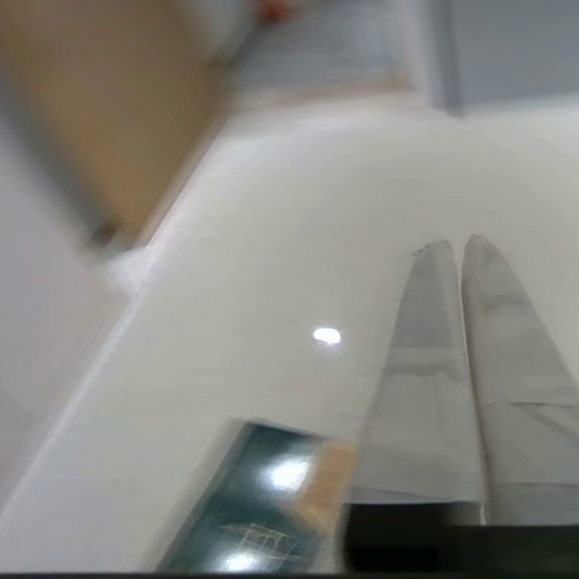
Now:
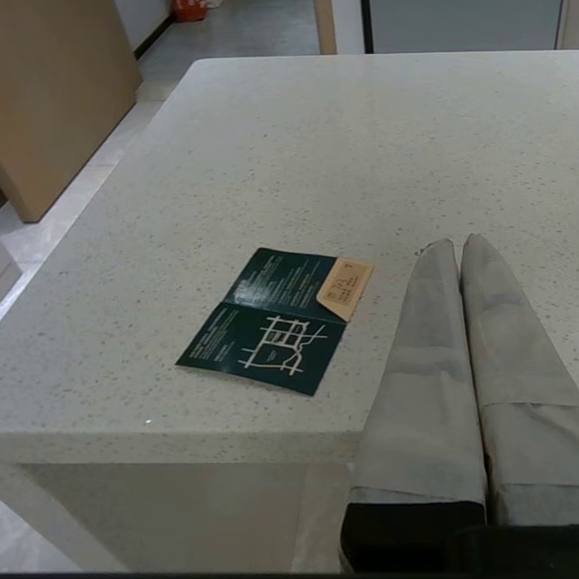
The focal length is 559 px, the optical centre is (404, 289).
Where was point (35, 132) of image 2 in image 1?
[134, 164]
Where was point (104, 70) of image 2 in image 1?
[196, 91]
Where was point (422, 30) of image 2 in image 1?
[501, 28]
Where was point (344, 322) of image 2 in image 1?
[320, 538]
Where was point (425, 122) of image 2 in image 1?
[451, 227]
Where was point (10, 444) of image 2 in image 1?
out of view
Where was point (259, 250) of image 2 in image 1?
[248, 424]
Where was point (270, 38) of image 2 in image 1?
[355, 34]
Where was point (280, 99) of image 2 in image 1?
[304, 198]
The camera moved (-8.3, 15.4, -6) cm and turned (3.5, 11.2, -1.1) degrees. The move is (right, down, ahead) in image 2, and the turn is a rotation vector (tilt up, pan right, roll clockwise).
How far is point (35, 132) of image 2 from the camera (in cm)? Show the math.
In image 1: (134, 164)
Lens distortion: small
With the camera's turn undone = (134, 164) rotated by (-3.5, -11.2, 1.1) degrees = (-10, 179)
Disparity in y = 179 − 132 = 47 px
Pixels from centre = 179 − 289 = -110 px
Depth = (focal length × move down − pixels from centre × move ahead) / disparity = (559 × 15.4 − (-110) × (-6)) / 47 = (8608.6 − 660) / 47 = 7948.6 / 47 = 169.1 cm
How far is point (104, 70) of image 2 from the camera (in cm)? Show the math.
In image 1: (196, 91)
Lens distortion: small
With the camera's turn undone = (196, 91) rotated by (-3.5, -11.2, 1.1) degrees = (70, 106)
Disparity in y = 106 − 70 = 36 px
Pixels from centre = 106 − 289 = -183 px
Depth = (focal length × move down − pixels from centre × move ahead) / disparity = (559 × 15.4 − (-183) × (-6)) / 36 = (8608.6 − 1098) / 36 = 7510.6 / 36 = 208.6 cm
